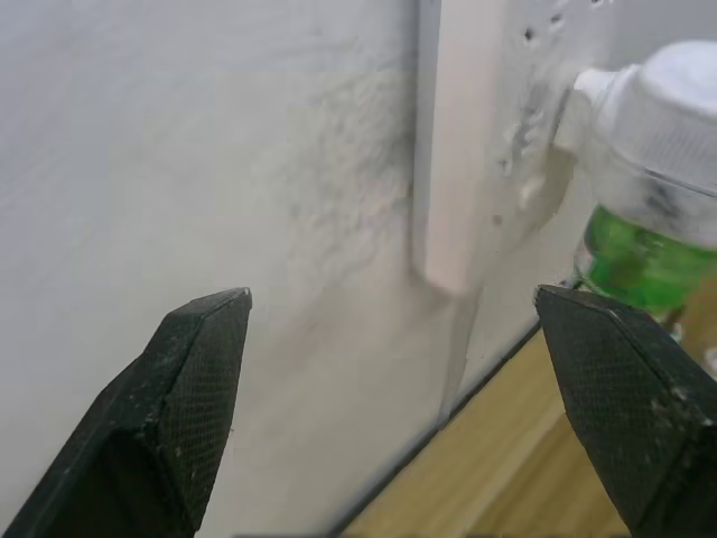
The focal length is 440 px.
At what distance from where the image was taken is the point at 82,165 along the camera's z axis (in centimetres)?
9.2

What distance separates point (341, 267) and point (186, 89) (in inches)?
3.28

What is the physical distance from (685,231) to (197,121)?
0.461ft

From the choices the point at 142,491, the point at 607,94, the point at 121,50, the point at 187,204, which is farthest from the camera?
the point at 607,94

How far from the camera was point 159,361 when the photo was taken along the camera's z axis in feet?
0.222

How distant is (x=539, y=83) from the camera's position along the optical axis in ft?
0.439

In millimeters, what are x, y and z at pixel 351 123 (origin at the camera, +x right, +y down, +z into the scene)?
(0, -42, 134)

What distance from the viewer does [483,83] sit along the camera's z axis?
0.121 metres

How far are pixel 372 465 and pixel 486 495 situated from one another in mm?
81

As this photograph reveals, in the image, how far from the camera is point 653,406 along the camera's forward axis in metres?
0.062

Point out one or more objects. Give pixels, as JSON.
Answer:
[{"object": "heater", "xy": [660, 101]}]

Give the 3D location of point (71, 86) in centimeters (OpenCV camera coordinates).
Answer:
(-5.4, -3.4, 8.5)

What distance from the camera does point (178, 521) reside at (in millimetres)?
65

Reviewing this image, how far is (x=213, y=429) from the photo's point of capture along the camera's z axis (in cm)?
7.6

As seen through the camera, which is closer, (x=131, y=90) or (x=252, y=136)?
(x=131, y=90)

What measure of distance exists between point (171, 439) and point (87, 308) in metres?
0.061

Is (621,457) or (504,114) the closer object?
(621,457)

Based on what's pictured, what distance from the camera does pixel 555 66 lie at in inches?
5.33
